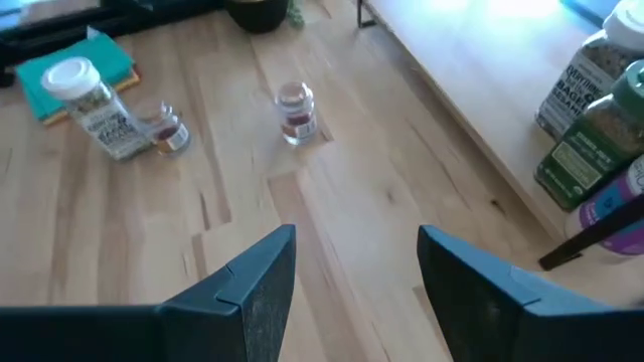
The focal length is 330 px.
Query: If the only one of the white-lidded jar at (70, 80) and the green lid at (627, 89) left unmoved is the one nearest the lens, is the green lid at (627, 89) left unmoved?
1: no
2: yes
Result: 2
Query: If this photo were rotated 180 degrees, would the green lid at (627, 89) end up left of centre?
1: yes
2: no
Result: 1
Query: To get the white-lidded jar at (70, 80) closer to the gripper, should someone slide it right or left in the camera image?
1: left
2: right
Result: 2
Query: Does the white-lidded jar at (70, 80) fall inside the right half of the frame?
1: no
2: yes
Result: 1
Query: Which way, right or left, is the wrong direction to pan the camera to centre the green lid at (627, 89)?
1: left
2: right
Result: 1
